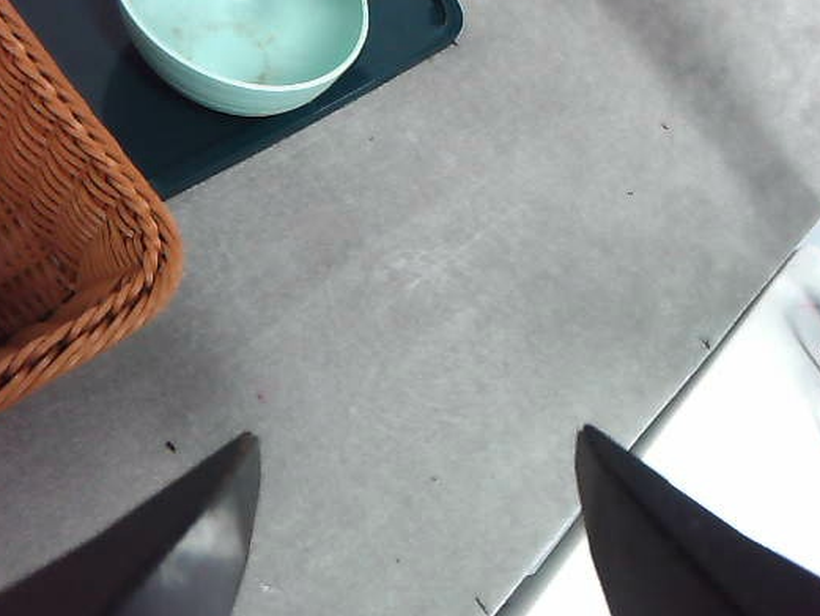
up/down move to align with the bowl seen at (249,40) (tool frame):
2.2 in up
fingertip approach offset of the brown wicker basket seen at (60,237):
7.2 in
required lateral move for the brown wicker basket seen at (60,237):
left
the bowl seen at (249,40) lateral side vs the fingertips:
left
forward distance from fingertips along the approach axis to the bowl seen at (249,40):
12.4 in
